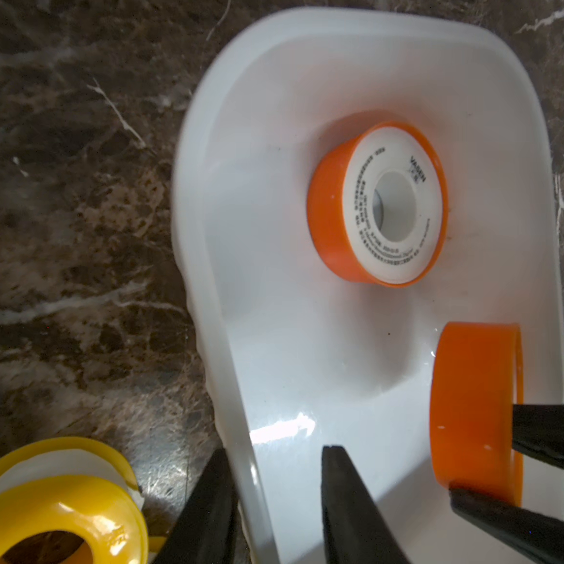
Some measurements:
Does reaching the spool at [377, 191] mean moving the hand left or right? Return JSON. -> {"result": "right"}
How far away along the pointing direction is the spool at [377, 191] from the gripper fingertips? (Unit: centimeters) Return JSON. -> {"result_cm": 9.5}
